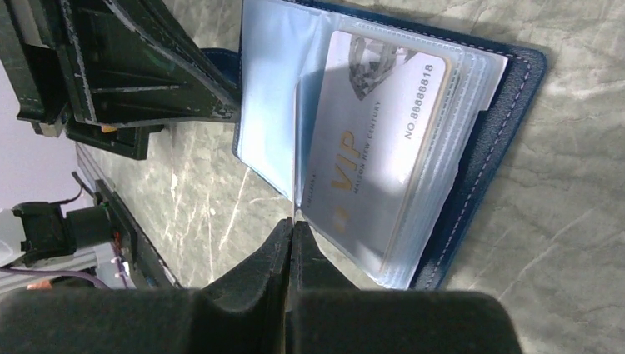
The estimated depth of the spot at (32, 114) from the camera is 16.6 cm.
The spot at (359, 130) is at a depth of 14.7 cm.
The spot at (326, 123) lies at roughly 16.2 cm from the camera.
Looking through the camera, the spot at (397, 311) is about 3.2 cm away.
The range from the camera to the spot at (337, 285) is 8.1 cm.
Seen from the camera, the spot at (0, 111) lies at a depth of 65.0 cm.
